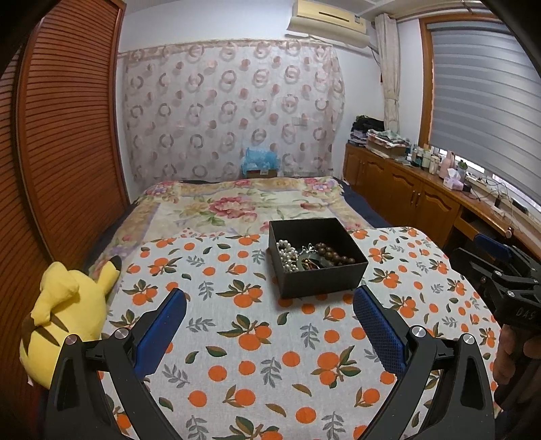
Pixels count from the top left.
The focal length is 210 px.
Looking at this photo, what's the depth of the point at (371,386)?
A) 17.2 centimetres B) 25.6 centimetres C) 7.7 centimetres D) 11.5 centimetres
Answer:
A)
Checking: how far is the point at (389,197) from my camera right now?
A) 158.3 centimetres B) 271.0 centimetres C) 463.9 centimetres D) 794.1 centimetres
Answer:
A)
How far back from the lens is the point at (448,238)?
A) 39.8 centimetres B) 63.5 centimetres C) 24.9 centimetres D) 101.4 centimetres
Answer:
D)
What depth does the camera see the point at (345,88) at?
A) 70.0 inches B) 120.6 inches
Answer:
A)
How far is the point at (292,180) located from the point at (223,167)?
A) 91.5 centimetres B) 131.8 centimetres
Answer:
A)
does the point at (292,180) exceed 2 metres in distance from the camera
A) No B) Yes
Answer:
A)
